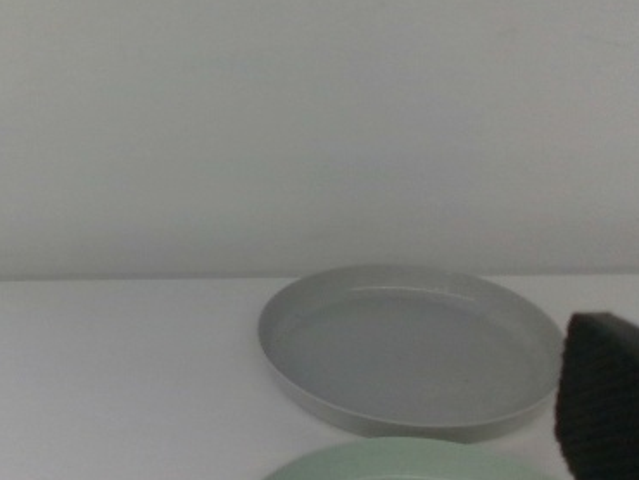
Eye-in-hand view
(1) Tell me how far the end effector's fingertips are from the grey bowl at (410, 351). A rough figure will do.
Solution: Approx. 16 inches.
